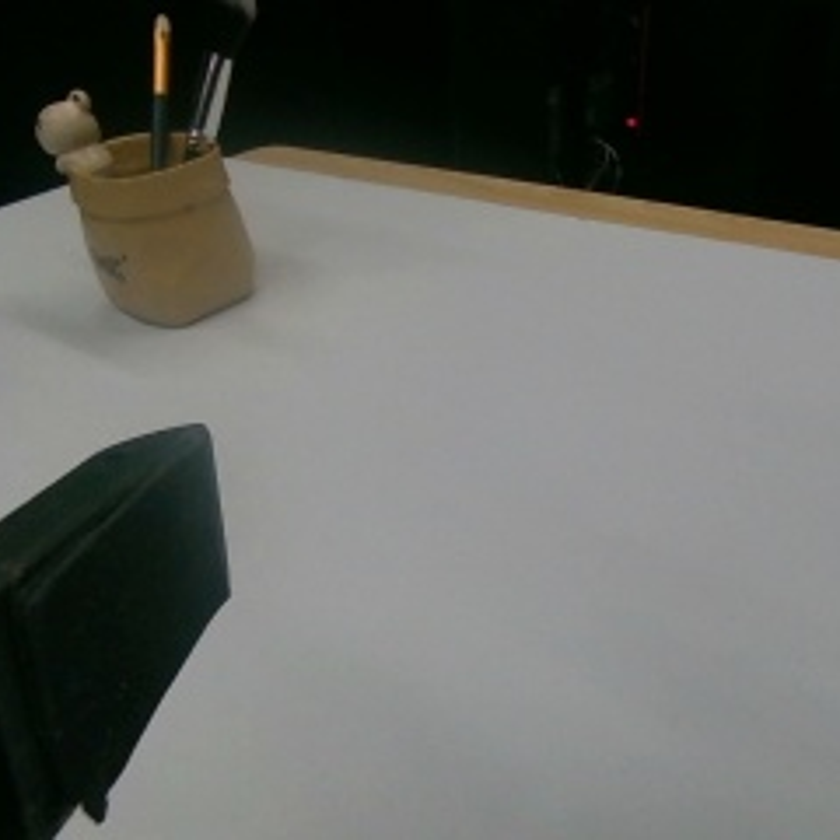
Compute the depth of the cup in camera coordinates.
352 mm
Looking at the picture, what's the actual width of the cup?
73 mm
